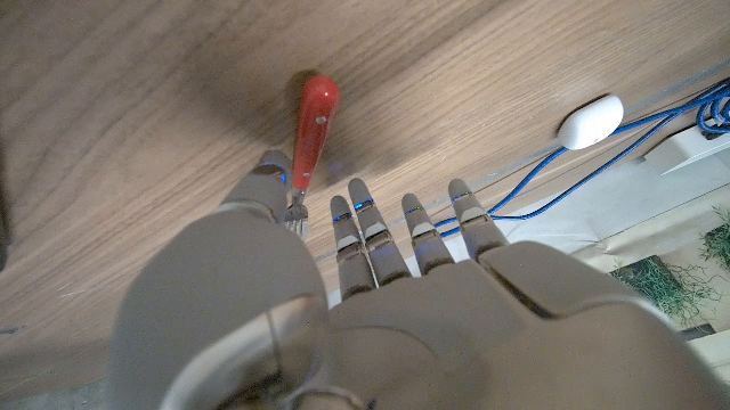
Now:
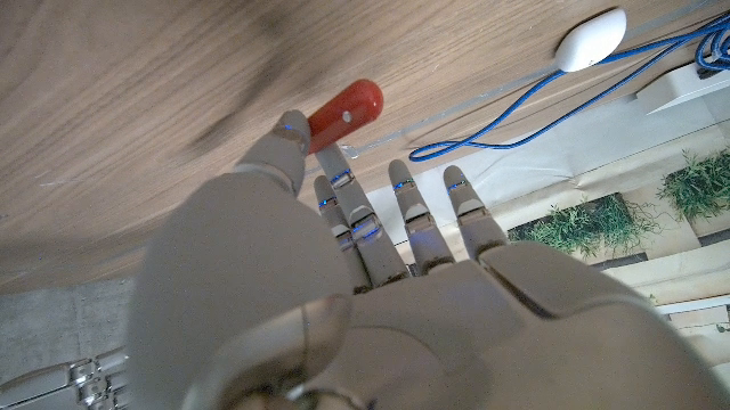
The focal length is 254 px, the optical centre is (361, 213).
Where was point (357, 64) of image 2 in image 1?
[370, 163]
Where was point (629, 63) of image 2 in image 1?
[631, 133]
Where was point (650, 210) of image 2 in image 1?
[699, 273]
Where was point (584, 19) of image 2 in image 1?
[579, 106]
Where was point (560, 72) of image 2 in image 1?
[564, 148]
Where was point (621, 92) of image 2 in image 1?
[628, 157]
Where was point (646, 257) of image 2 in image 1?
[712, 330]
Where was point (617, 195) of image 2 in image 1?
[655, 258]
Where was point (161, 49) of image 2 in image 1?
[189, 173]
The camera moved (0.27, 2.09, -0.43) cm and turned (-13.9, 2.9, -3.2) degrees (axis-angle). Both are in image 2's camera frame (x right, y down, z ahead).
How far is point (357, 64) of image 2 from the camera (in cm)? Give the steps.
Same point in image 1: (370, 163)
Lens distortion: small, but non-square pixels can throw off triangulation
Depth by eye ≈ 19.8 cm
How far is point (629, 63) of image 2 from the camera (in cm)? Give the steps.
Same point in image 1: (631, 133)
Lens distortion: small, but non-square pixels can throw off triangulation
Depth by eye ≈ 34.7 cm
